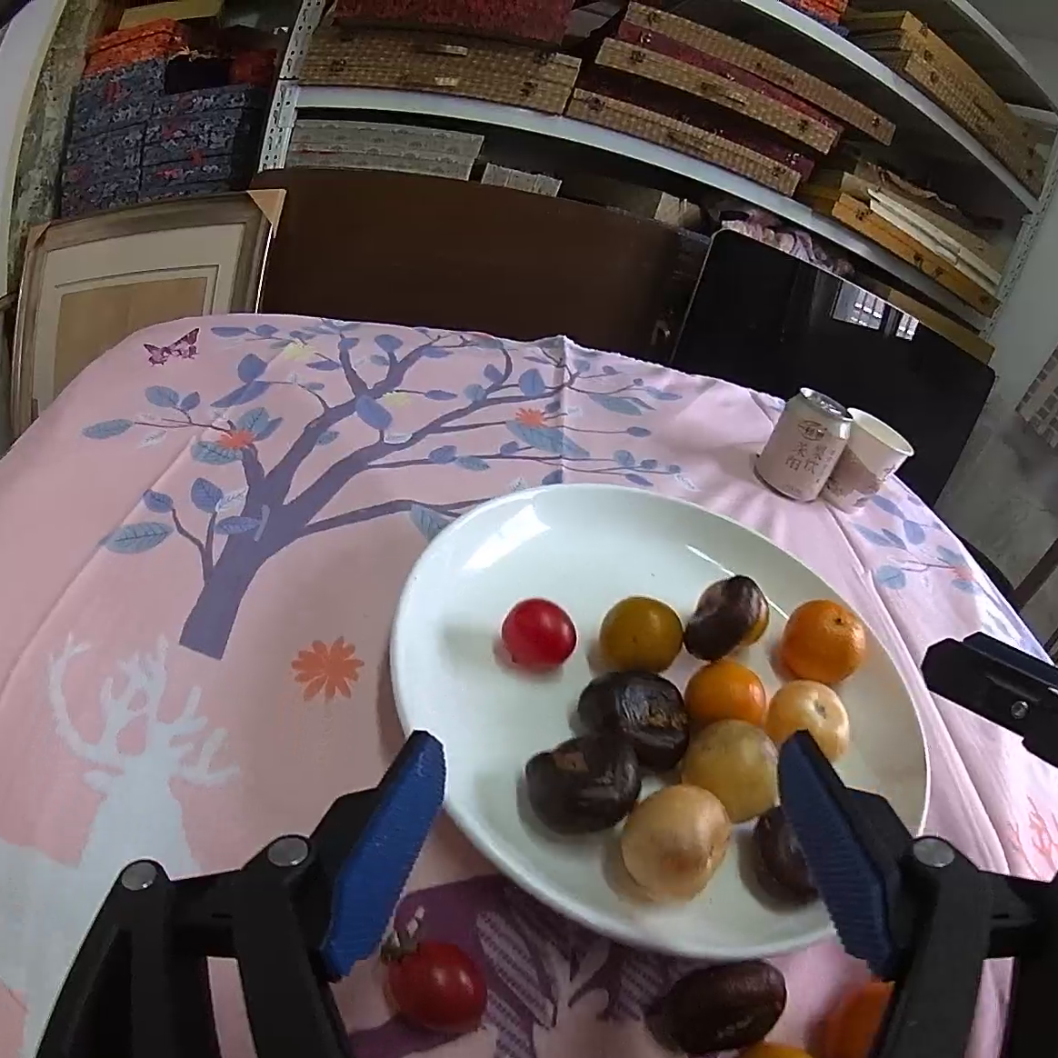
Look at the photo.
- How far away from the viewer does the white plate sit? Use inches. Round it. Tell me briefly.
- 10 in, roughly.
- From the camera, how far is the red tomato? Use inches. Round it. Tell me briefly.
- The red tomato sits about 9 in away.
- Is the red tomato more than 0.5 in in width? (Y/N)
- Y
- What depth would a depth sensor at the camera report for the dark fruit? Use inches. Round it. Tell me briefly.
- I'd estimate 5 in.
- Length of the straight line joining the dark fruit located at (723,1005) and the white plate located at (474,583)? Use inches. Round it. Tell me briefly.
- They're about 8 in apart.
